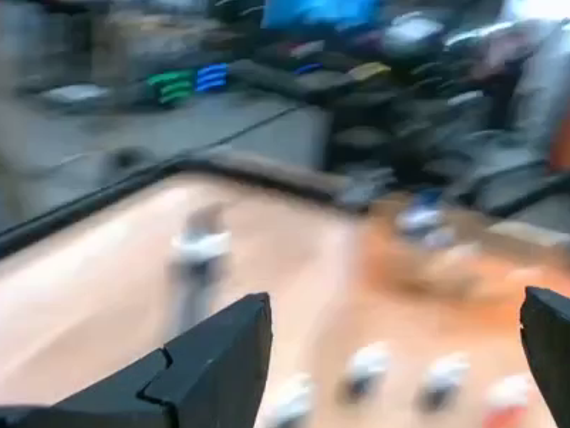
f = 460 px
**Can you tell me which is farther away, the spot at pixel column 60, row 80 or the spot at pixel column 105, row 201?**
spot at pixel column 60, row 80

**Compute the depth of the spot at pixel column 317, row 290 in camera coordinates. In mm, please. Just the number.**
514

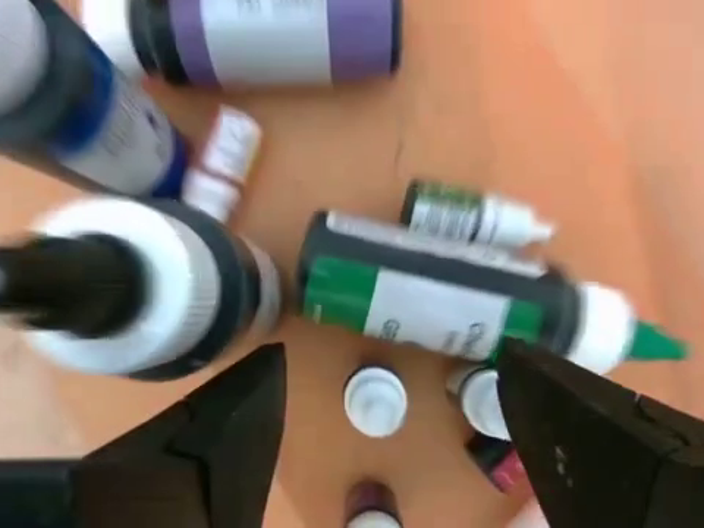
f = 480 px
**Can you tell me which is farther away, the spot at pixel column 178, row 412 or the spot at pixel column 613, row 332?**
spot at pixel column 613, row 332

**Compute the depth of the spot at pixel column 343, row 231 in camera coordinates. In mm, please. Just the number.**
130

